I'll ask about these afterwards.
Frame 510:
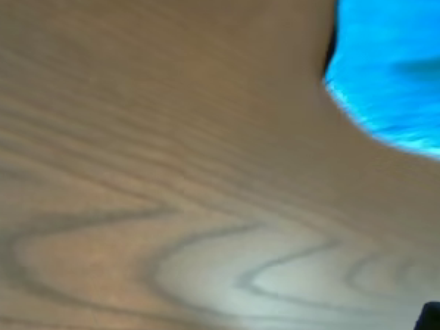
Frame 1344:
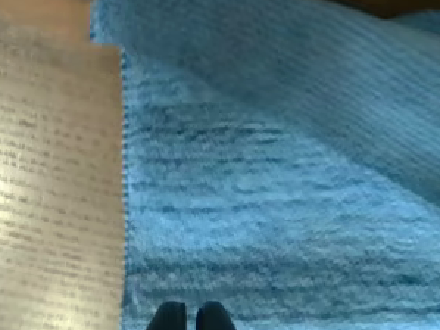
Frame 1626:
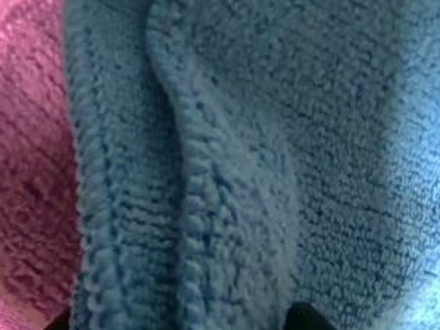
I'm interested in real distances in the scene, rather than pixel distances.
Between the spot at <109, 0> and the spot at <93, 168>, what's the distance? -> About 1.3 inches
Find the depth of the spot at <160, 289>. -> About 2.7 inches
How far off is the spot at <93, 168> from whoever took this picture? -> About 2.9 inches
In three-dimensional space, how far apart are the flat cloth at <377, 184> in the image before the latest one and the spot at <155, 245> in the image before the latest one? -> About 2.8 inches
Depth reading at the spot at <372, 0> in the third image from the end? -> About 12.6 inches
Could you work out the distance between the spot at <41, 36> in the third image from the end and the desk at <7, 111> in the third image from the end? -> About 1.5 inches
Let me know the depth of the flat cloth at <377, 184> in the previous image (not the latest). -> About 5.9 inches
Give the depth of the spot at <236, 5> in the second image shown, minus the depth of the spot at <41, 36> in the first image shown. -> -3.2 inches
